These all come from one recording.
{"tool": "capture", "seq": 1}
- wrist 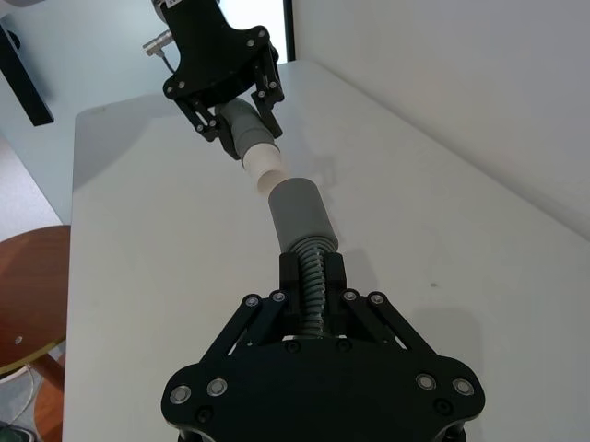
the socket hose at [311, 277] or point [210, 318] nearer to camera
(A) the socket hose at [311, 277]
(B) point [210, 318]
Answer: A
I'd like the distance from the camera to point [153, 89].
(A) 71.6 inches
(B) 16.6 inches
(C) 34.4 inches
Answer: C
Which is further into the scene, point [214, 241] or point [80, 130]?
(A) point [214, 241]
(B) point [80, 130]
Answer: B
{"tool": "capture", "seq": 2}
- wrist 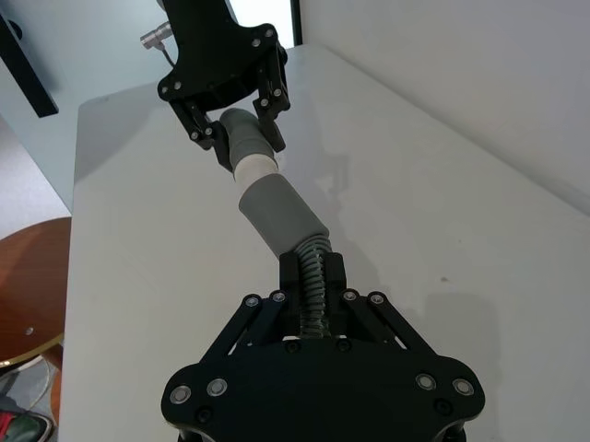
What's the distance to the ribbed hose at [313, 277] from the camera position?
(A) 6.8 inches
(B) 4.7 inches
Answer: A
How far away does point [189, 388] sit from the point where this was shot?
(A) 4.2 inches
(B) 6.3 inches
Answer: A
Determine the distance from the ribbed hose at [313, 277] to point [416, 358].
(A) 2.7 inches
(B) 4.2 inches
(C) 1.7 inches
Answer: A
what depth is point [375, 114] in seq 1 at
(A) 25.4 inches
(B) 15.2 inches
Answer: A
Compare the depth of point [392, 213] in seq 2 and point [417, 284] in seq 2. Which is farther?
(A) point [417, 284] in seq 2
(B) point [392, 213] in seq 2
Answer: B
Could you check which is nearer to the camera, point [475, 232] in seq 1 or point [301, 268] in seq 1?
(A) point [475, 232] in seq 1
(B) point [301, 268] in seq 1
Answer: B
